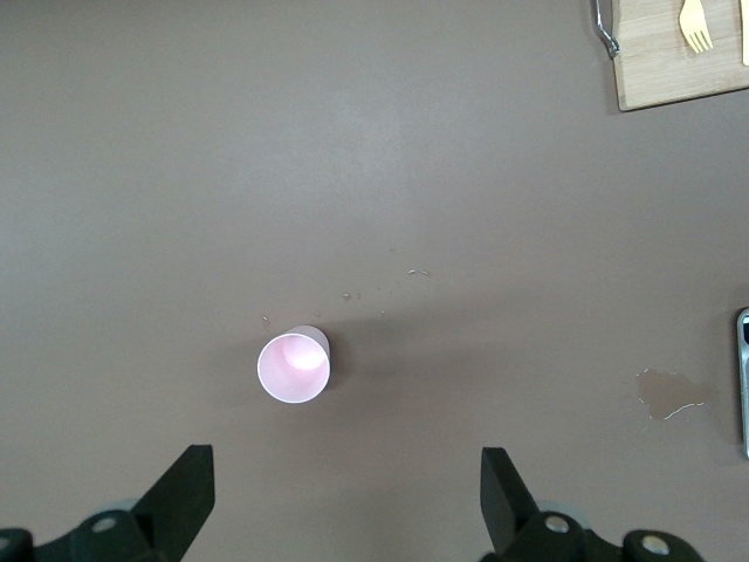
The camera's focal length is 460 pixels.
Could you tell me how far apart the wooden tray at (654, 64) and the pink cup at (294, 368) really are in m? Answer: 0.545
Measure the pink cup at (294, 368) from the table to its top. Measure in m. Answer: 0.071
